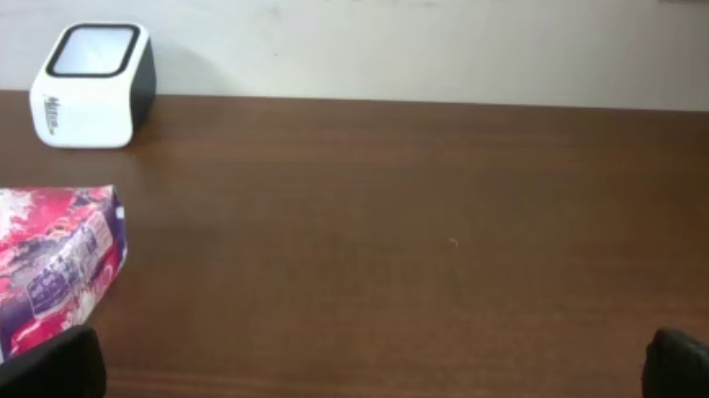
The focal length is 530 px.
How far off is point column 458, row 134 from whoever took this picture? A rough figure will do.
Close to 22 in.

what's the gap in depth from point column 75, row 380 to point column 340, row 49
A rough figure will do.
By about 20 in.

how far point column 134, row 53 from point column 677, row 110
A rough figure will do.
The distance is about 25 in.

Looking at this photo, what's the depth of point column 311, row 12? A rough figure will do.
23 in or so.

